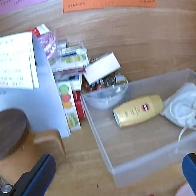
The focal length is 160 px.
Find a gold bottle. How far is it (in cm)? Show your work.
Pixel: (138, 111)
Endpoints: (134, 99), (143, 121)
Size in pixels = √((143 - 134)² + (121 - 99)²) = 24 px
Physical size ≈ 4.9 cm
Distance = focal length · physical size / size in pixels = 160 · 4.9 / 24 = 32.7 cm
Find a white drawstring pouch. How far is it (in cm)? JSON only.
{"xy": [187, 105], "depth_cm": 29.9}
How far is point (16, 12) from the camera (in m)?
0.236
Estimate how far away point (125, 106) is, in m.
0.312
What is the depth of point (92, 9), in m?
0.287
